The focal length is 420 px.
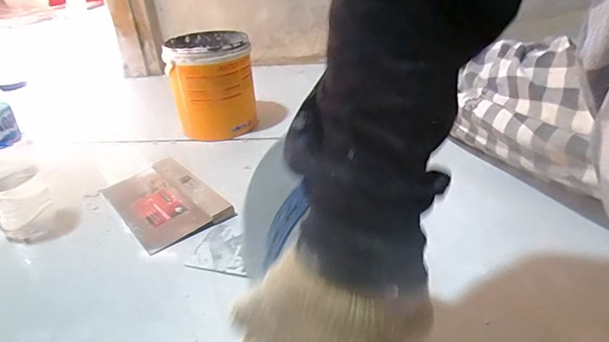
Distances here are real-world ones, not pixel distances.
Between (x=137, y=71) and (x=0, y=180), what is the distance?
0.730 metres

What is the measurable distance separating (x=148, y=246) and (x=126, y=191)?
14.7 cm

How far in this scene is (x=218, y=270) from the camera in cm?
46.0

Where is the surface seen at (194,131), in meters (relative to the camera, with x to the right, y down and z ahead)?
(-0.198, -0.071, 0.752)

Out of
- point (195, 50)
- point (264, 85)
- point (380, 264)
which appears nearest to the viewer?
point (380, 264)

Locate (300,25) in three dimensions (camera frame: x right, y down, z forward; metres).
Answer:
(-0.011, -0.388, 1.104)

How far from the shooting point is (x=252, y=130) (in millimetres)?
784

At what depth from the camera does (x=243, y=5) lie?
3.769ft

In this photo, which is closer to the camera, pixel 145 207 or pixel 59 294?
pixel 59 294

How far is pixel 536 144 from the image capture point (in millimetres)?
482

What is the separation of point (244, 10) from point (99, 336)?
97.4 cm

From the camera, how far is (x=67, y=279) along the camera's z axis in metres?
0.462

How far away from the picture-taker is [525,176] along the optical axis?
59.4 centimetres

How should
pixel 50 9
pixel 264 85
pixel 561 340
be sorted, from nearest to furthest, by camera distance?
1. pixel 561 340
2. pixel 264 85
3. pixel 50 9

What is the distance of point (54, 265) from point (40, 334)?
9.8 centimetres

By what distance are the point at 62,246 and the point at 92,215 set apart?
0.215ft

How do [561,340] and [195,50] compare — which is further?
[195,50]

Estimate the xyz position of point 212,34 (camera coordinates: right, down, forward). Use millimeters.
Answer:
(-179, -266, 811)

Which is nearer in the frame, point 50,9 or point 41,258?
point 41,258

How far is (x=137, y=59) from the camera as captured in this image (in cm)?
113.6

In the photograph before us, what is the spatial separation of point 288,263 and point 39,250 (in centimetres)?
41.8

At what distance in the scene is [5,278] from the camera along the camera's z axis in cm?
47.6

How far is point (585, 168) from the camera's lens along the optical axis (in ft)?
1.446
